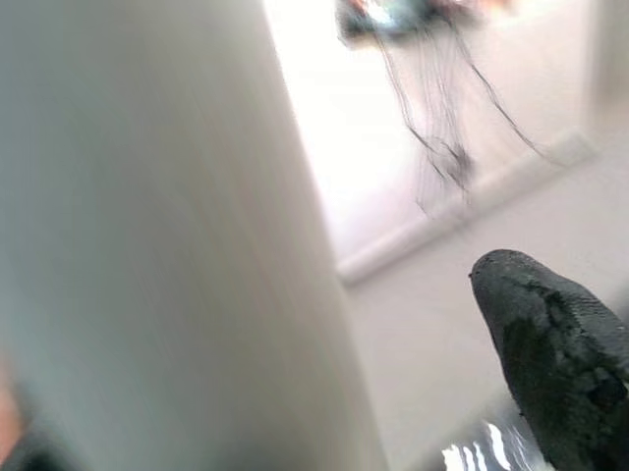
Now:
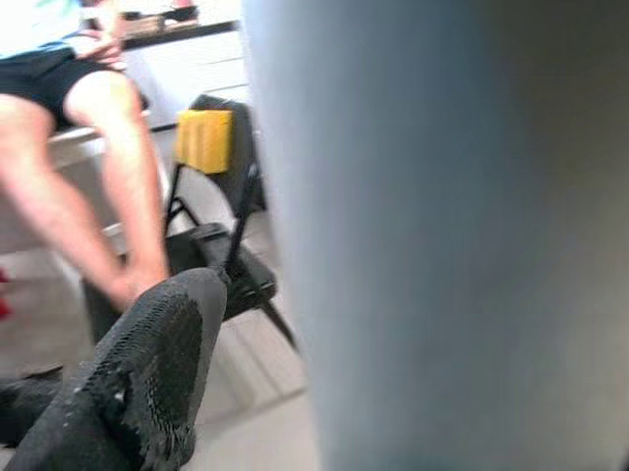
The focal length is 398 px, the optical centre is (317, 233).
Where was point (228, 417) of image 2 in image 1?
out of view
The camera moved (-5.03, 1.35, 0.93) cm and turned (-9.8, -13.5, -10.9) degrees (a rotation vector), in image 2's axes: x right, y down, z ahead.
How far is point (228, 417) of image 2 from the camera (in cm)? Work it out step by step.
Same point in image 1: out of view, so can't triangulate
Depth ≈ 94.5 cm
